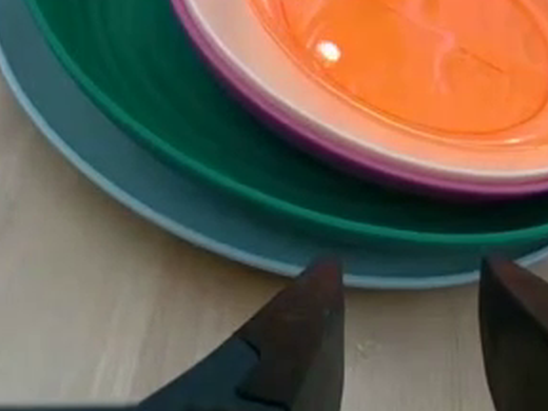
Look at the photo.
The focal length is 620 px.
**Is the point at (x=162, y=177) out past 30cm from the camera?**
Nope

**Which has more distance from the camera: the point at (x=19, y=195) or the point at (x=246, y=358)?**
The point at (x=19, y=195)

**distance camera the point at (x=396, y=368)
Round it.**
18cm

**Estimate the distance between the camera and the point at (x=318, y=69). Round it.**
20cm

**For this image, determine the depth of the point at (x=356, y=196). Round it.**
19cm

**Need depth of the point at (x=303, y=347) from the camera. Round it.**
7cm

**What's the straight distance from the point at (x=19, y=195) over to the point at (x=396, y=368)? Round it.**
12cm

